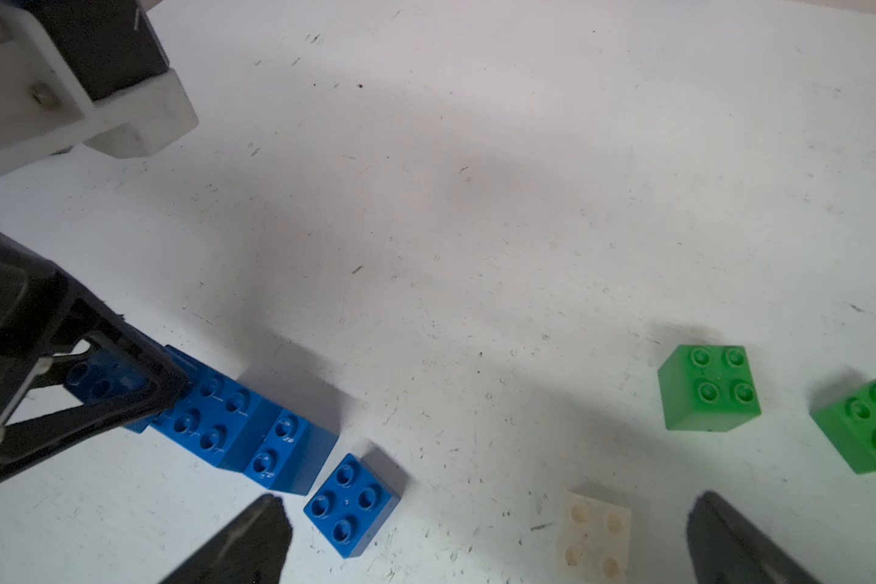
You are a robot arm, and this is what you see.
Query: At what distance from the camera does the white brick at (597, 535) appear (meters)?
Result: 0.185 meters.
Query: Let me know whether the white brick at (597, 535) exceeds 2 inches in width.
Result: No.
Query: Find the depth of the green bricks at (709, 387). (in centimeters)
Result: 19.5 centimeters.
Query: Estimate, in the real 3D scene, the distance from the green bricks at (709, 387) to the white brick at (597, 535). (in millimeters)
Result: 83 millimeters.
